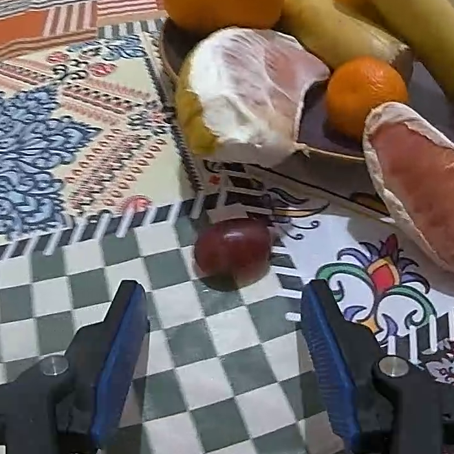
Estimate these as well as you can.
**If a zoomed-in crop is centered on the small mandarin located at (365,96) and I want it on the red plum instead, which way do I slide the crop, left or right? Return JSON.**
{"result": "left"}

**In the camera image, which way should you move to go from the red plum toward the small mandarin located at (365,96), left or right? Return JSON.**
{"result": "right"}

